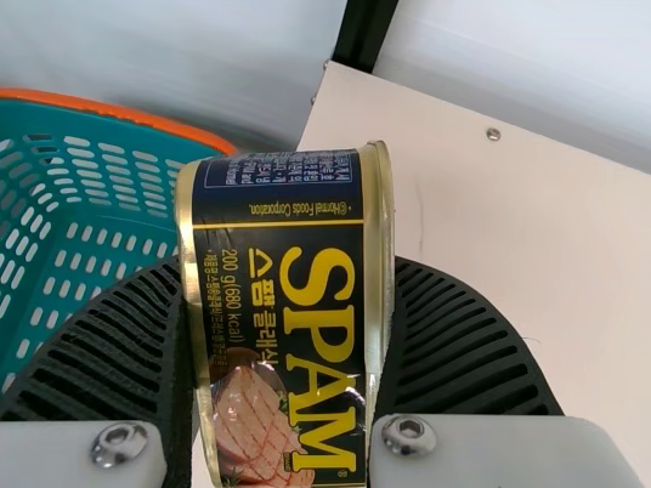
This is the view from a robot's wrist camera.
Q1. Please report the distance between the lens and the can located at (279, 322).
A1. roughly 4.3 in

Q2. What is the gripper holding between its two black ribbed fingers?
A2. A can of SPAM is between the gripper's fingers.

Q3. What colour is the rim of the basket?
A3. Orange

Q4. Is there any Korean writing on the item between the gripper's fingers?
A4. Yes, there is.

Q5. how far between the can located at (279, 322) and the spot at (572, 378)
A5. roughly 13.7 in

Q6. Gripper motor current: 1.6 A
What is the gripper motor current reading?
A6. The gripper motor current is 1.6 A.

